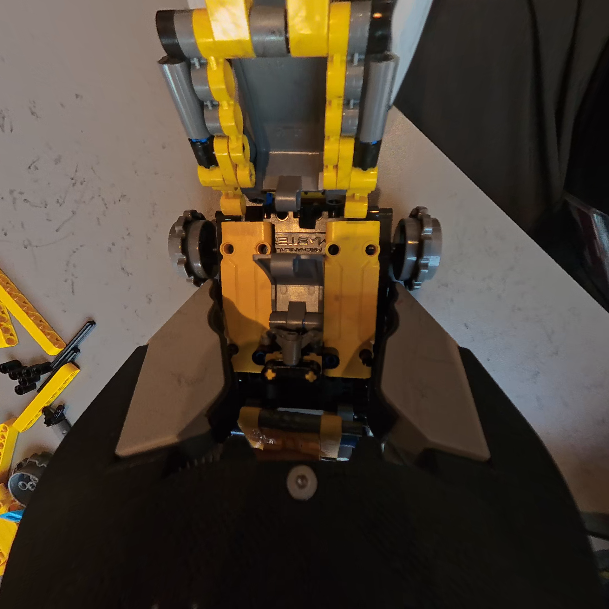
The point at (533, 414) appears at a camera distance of 6 in.
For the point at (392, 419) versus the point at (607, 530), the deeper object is the point at (607, 530).
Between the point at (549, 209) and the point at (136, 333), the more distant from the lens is the point at (549, 209).
